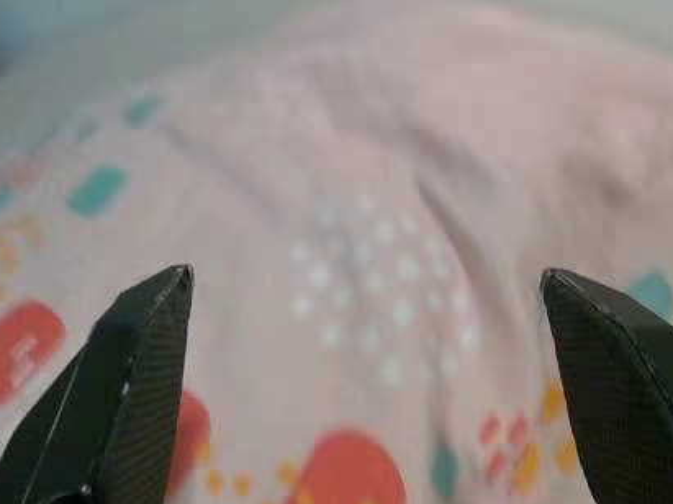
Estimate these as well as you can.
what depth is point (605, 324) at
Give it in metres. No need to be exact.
Approximately 0.09 metres.
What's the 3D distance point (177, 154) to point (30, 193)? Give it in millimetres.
That's roughly 63 millimetres.
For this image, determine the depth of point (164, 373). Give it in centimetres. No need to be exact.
10 centimetres, roughly.
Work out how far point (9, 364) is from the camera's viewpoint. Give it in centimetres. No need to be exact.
The camera is 20 centimetres from point (9, 364).
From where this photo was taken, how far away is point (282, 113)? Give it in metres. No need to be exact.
Point (282, 113) sits about 0.26 metres away.
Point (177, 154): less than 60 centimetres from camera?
yes
